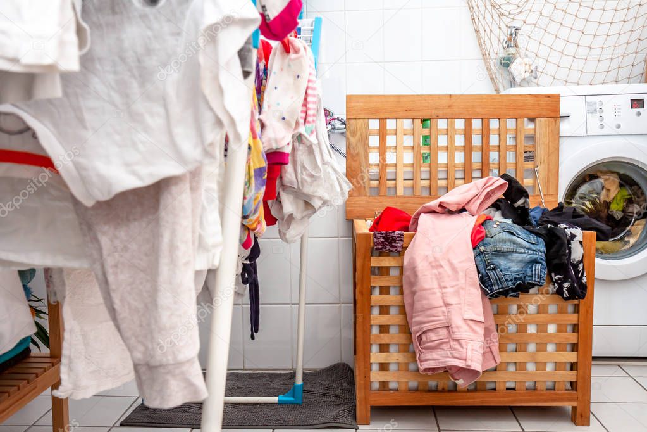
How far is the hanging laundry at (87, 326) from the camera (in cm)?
75.5
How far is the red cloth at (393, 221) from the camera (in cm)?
177.1
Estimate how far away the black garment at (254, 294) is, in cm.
144.2
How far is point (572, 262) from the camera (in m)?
1.582
